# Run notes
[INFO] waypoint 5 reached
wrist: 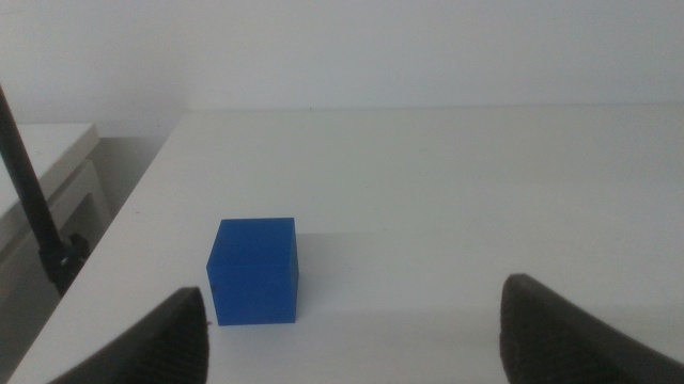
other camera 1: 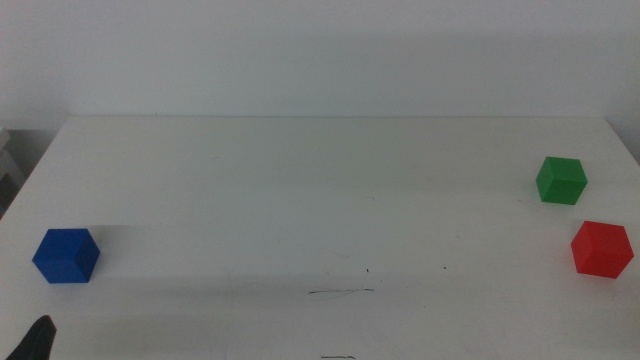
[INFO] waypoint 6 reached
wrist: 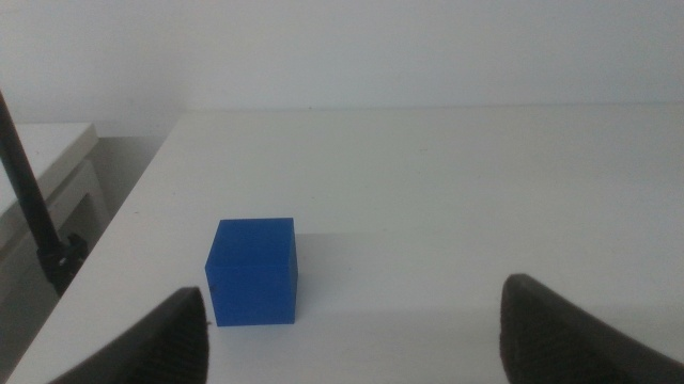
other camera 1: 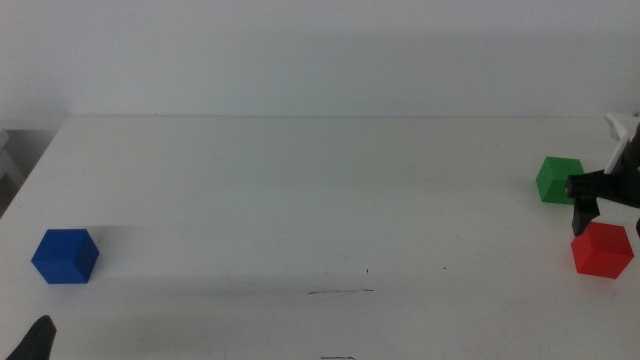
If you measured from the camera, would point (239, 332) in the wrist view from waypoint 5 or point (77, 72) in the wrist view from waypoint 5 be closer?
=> point (239, 332) in the wrist view from waypoint 5
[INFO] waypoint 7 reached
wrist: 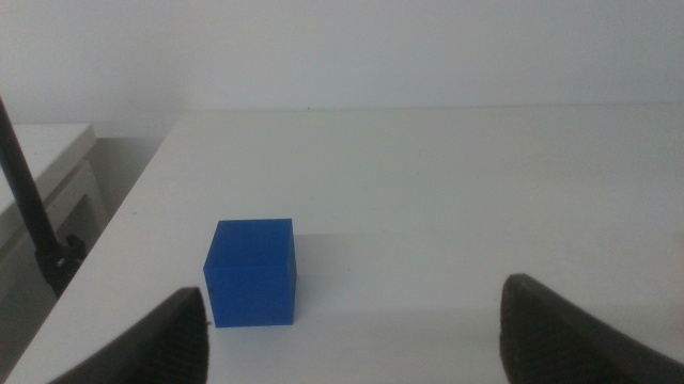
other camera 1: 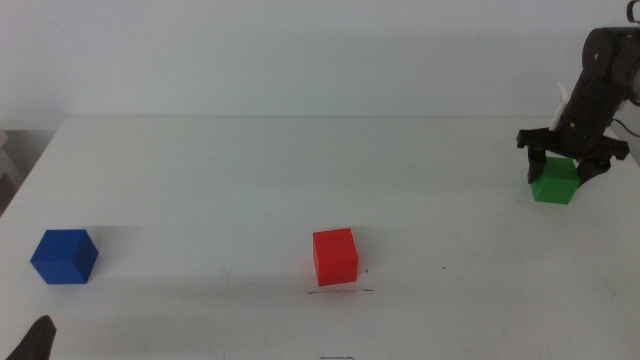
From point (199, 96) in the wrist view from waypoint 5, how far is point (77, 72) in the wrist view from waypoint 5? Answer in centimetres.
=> 15.2
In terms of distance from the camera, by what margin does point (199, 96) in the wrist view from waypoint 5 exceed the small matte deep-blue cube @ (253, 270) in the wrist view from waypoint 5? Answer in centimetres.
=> 32.9
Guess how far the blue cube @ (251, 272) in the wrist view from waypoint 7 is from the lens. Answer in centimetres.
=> 29.8
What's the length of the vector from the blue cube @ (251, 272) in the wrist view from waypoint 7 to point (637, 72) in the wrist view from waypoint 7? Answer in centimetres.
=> 55.6
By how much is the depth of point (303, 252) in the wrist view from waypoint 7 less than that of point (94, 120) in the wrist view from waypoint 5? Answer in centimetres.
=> 26.4
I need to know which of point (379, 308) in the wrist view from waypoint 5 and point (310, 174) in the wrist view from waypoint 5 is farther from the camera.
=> point (310, 174) in the wrist view from waypoint 5
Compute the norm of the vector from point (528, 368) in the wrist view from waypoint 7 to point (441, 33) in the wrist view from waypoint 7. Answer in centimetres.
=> 53.5
